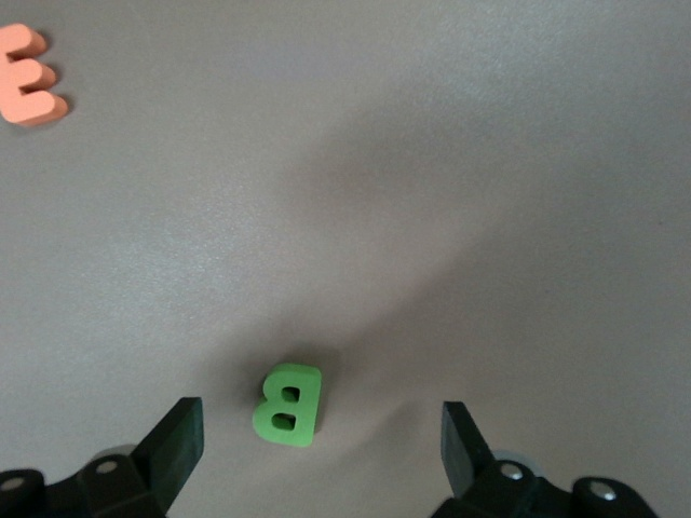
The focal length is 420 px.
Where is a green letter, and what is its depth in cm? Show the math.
Pixel: (284, 420)
Edges: (280, 443), (294, 363)
Span in pixels = sqrt((294 - 280)^2 + (443 - 363)^2) = 81 px
Physical span: about 3.3 cm
Depth = focal length * physical span / span in pixels = 420 * 3.3 / 81 = 17.1 cm
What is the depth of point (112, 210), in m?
0.16
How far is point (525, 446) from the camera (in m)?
0.17
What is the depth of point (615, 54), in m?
0.16
